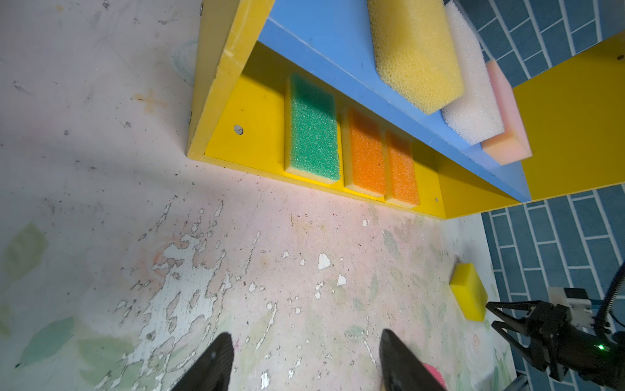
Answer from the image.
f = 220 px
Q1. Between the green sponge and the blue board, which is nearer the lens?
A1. blue board

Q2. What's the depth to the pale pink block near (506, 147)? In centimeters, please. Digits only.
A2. 24.9

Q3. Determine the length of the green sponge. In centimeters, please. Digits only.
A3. 11.5

